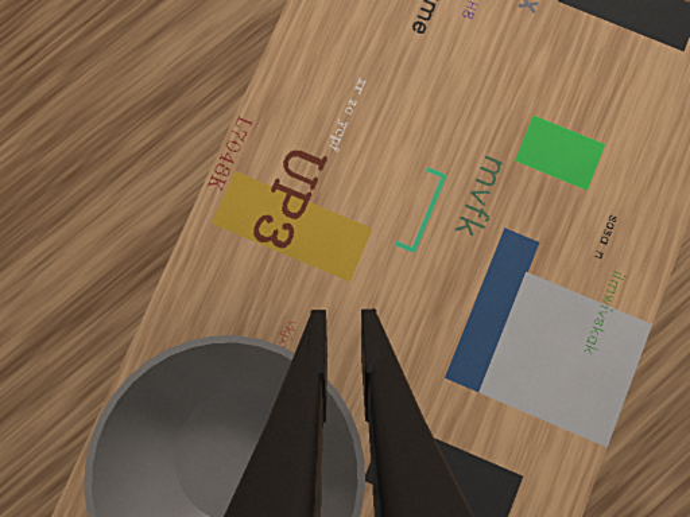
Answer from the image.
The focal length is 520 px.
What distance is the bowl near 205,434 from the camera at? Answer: 235mm
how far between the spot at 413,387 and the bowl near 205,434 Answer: 97mm
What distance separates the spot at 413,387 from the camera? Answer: 241mm
